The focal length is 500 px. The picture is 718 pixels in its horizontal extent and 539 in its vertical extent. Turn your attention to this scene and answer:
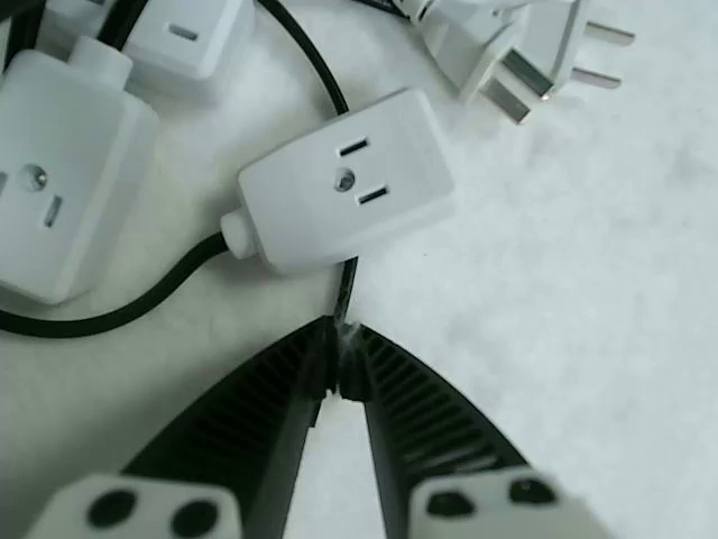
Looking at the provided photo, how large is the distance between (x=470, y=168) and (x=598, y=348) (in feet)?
0.20

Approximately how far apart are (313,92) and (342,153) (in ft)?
0.12

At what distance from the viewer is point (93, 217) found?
0.354ft

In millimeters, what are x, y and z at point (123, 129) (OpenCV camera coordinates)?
(-52, -30, 109)

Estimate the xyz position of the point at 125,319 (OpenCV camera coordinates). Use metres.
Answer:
(-0.059, 0.012, 0.123)

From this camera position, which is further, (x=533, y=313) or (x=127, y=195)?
(x=533, y=313)

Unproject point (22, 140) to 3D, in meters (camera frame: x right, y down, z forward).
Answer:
(-0.072, -0.027, 0.105)

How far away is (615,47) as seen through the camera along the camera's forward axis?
0.15 metres

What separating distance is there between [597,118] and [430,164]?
0.233ft

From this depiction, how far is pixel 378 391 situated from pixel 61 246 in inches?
2.86

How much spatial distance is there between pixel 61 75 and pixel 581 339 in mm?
143

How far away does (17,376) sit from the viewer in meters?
0.12

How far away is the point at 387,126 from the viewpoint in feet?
0.35

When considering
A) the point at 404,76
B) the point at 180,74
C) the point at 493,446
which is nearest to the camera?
the point at 493,446

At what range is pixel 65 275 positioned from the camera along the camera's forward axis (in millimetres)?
106

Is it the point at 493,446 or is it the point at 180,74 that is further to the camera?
the point at 180,74

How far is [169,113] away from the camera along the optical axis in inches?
5.13

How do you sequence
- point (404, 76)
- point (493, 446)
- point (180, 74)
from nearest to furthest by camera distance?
point (493, 446) < point (180, 74) < point (404, 76)

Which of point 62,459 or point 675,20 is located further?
point 675,20

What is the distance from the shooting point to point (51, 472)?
0.12 metres

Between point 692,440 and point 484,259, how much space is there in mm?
80

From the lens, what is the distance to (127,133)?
0.359 feet

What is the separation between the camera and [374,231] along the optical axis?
10.9cm
